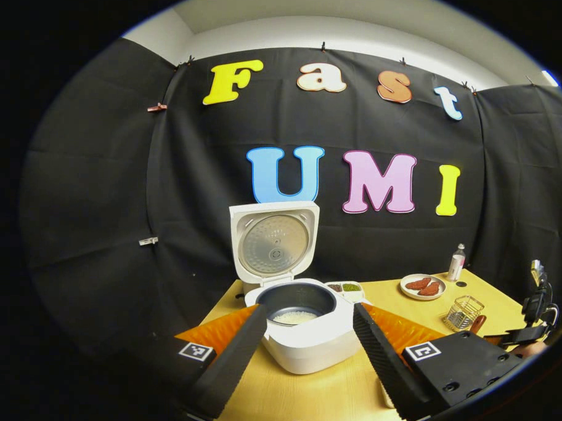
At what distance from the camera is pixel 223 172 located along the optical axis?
840mm

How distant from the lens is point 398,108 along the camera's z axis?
719 mm

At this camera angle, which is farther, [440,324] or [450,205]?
[450,205]

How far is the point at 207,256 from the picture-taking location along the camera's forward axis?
2.889ft

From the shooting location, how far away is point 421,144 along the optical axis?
0.727 metres

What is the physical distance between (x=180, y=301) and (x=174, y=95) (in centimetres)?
128.2

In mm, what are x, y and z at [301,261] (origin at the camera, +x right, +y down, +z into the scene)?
(61, 180, 584)

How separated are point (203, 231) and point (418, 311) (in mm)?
963

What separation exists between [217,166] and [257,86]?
0.491 m

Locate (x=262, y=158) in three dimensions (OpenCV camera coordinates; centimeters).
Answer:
(-8.2, -25.3, 81.8)

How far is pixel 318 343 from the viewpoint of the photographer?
0.262m

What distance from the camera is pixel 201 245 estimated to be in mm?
877

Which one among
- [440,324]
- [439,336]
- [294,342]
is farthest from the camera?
[440,324]

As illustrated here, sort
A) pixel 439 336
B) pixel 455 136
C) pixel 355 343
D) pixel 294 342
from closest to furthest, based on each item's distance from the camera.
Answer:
pixel 439 336
pixel 294 342
pixel 355 343
pixel 455 136

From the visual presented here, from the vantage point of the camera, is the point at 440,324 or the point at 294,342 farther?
the point at 440,324

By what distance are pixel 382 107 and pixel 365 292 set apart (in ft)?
3.160

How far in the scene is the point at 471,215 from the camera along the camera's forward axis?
72.6 cm

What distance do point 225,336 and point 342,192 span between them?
78.5cm

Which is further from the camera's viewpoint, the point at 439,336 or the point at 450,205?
the point at 450,205

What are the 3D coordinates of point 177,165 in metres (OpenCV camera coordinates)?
(-0.511, -0.249, 0.843)

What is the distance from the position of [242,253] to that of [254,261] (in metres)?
0.050

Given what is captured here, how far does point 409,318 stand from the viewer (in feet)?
1.441

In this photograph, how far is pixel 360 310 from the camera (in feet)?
0.390
